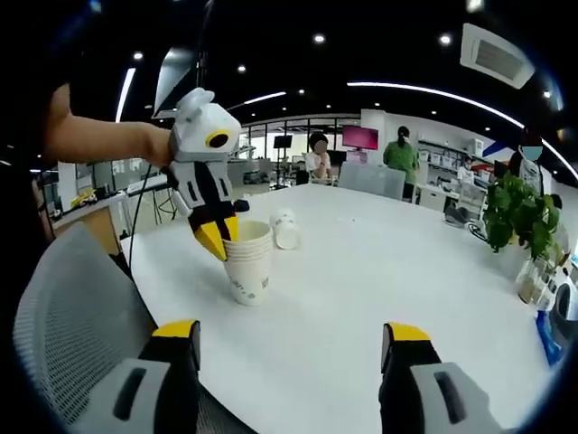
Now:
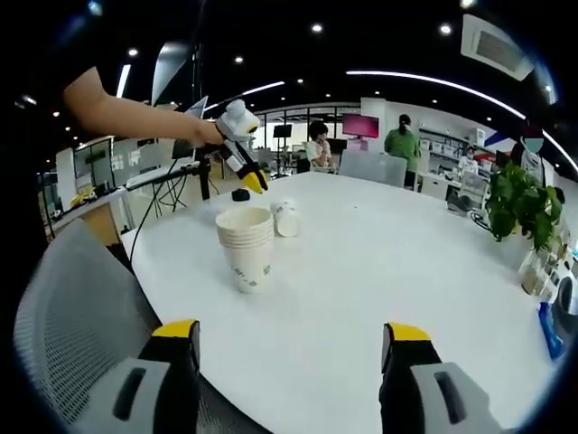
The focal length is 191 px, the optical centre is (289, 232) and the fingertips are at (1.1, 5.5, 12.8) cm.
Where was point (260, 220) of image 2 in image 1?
[259, 233]
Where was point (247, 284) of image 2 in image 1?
[245, 296]
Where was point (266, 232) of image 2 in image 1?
[265, 245]
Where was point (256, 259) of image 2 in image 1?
[254, 272]
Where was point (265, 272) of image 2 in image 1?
[263, 285]
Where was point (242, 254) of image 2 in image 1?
[241, 267]
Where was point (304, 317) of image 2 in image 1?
[302, 329]
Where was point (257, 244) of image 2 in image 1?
[256, 257]
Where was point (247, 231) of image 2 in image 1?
[245, 243]
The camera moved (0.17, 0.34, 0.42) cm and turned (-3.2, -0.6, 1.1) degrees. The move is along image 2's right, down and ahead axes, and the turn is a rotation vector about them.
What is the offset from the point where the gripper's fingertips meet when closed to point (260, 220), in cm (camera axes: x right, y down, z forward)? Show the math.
Match in image 1: (259, 233)
Lens distortion: small
With the camera's turn undone = (259, 233) rotated by (3.2, 0.6, -1.1) degrees = (261, 223)
Shift in y = 223 − 220 = 3 px, too small to triangulate
Estimated depth ≈ 25.9 cm
Right of the camera ≈ -4.1 cm
Down from the camera ≈ -1.7 cm
Offset = (right, down, depth) − fingertips = (-4.1, -1.7, 25.9) − (1.1, 5.5, 12.8) = (-5.2, -7.2, 13.1) cm
If I closed now, would that point be between the fingertips? no
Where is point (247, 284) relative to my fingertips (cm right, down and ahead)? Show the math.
Match in image 1: (245, 296)
Lens distortion: small
With the camera's turn undone = (245, 296) rotated by (3.2, 0.6, -1.1) degrees = (249, 285)
Shift in x = 249 − 247 = 2 px, too small to triangulate
Estimated depth ≈ 25.0 cm
Right of the camera ≈ -5.9 cm
Down from the camera ≈ 7.0 cm
Offset = (right, down, depth) − fingertips = (-5.9, 7.0, 25.0) − (1.1, 5.5, 12.8) = (-7.0, 1.5, 12.2) cm
If I closed now, would that point be between the fingertips? no
